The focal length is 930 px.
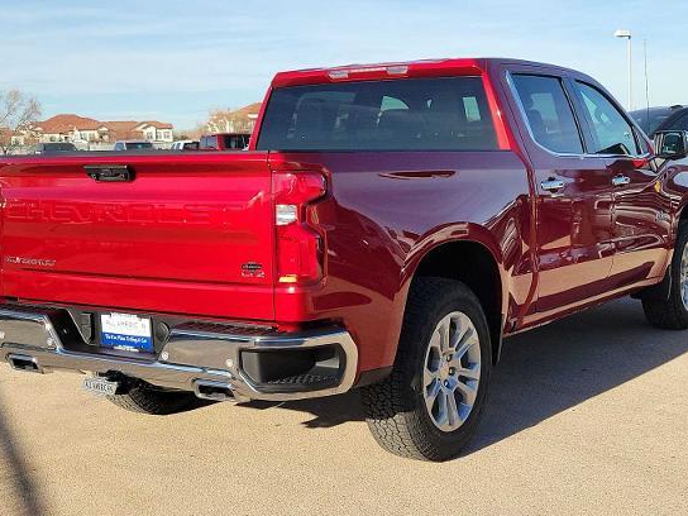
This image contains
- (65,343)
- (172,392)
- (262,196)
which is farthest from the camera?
(172,392)

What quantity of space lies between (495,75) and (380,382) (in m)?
1.93

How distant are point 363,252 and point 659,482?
1.64 meters

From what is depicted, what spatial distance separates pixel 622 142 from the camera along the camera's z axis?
6177 mm

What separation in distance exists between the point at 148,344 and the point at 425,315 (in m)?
1.18

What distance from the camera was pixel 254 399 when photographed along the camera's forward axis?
357cm

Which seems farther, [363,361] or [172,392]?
[172,392]

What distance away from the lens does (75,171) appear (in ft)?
13.2

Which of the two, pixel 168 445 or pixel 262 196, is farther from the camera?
pixel 168 445

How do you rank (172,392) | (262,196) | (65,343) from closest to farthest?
(262,196)
(65,343)
(172,392)

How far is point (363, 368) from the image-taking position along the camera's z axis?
147 inches

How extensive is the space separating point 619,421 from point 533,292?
0.79 m

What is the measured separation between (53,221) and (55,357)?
0.59 m

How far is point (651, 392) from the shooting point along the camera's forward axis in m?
5.31

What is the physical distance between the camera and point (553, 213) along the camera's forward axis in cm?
505

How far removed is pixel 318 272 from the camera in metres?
3.51

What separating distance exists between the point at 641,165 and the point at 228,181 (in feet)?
11.7

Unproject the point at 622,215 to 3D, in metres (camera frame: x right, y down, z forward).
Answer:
(1.77, -0.27, 5.87)

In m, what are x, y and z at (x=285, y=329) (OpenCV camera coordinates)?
(-0.22, 0.27, 3.53)

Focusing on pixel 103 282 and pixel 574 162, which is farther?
pixel 574 162

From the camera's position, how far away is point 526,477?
13.3 feet

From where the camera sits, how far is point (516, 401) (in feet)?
17.0

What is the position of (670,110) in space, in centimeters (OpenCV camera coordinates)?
(503, -227, 1419)
